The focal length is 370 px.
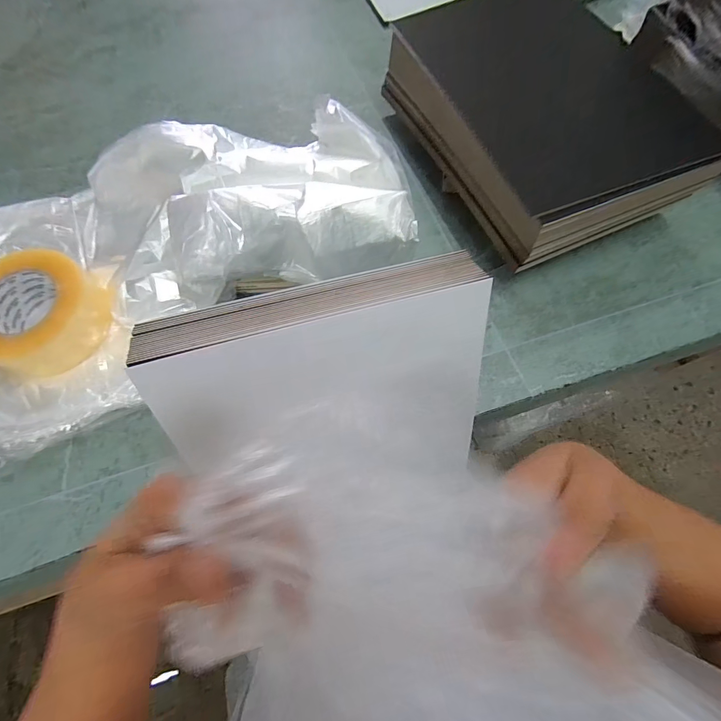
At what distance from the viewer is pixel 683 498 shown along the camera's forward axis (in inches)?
44.82

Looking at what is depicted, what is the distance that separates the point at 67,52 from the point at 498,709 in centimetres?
114.3

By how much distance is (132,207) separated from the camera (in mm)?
442

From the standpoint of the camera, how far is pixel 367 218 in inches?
15.10

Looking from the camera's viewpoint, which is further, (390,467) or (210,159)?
(210,159)

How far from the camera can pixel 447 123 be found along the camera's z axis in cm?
46.9

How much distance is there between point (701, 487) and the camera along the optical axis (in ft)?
3.74

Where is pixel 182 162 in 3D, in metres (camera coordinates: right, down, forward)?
(-0.193, -0.215, 0.401)

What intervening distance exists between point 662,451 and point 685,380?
331 mm

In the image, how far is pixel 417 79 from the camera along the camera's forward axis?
50.3 cm

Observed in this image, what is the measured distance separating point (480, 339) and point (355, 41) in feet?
2.42

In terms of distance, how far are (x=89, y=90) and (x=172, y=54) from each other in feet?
0.58

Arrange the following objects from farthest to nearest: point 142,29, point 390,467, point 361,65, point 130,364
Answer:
point 142,29 > point 361,65 > point 390,467 > point 130,364

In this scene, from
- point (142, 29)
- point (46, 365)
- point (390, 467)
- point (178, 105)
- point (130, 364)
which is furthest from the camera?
point (142, 29)

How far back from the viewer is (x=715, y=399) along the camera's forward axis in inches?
50.75

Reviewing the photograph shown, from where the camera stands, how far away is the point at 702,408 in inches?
49.04

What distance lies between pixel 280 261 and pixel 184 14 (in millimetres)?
788

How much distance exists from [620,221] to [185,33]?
34.88 inches

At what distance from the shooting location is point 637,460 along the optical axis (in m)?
1.14

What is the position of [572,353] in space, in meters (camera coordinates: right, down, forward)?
(0.245, -0.008, 0.428)

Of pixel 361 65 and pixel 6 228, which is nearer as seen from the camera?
pixel 6 228

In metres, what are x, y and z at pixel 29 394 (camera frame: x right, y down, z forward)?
(-0.356, 0.037, 0.388)

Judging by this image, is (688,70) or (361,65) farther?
(361,65)
